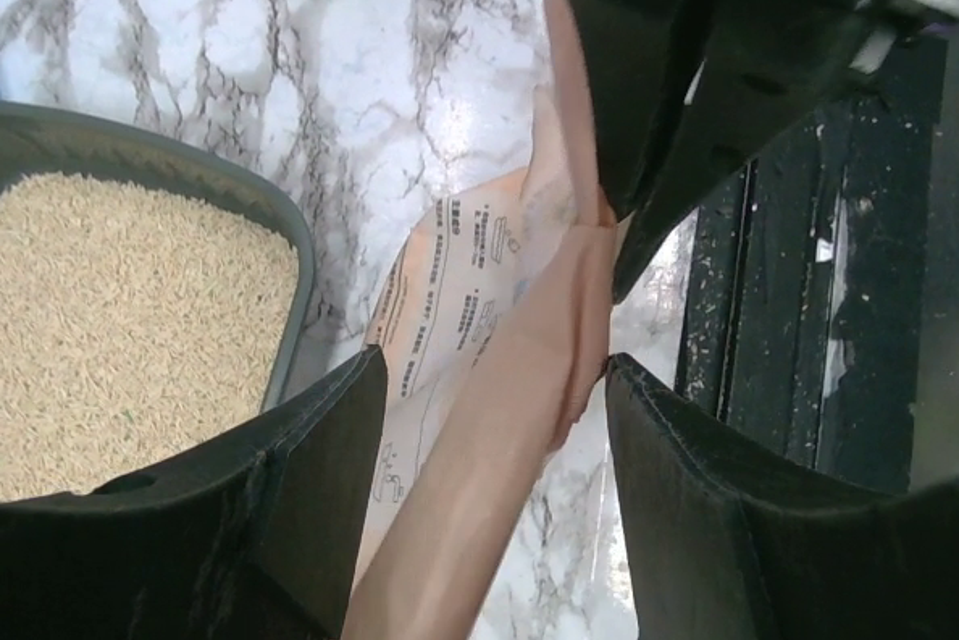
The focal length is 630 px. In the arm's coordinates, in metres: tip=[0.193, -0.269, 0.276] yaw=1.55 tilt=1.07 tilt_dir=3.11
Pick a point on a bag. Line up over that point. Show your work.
Bag: pixel (485, 378)
Where the gripper would land: (494, 368)
Offset right in the picture: about -0.002 m
Offset up in the picture: about -0.003 m
Picture right, in the arm's axes = (cos(yaw), sin(yaw)) = (cos(1.55), sin(1.55)) = (0.021, 1.000)
Picture up, in the arm's axes = (-sin(yaw), cos(yaw)) = (-1.000, 0.021)
Move = offset right * picture right + offset up * picture up = -0.002 * (0.021, 1.000) + (-0.003) * (-1.000, 0.021) = (0.003, -0.002) m
New position = tip + move = (0.193, -0.269) + (0.003, -0.002) = (0.196, -0.271) m
Length of the move = sqrt(0.003^2 + (-0.002)^2) = 0.004 m
Lined up already (within 0.02 m)? 0.004 < 0.02, so yes
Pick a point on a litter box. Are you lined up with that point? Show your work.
Litter box: pixel (97, 149)
Where the gripper would land: (494, 368)
Offset right in the picture: about -0.250 m
Offset up in the picture: about 0.151 m
Picture right, in the arm's axes = (cos(yaw), sin(yaw)) = (cos(1.55), sin(1.55)) = (0.021, 1.000)
Picture up, in the arm's axes = (-sin(yaw), cos(yaw)) = (-1.000, 0.021)
Move = offset right * picture right + offset up * picture up = -0.250 * (0.021, 1.000) + 0.151 * (-1.000, 0.021) = (-0.156, -0.247) m
New position = tip + move = (0.193, -0.269) + (-0.156, -0.247) = (0.037, -0.516) m
Length of the move = sqrt((-0.156)^2 + (-0.247)^2) = 0.292 m
Lined up (within 0.02 m)? 0.292 >= 0.02, so no
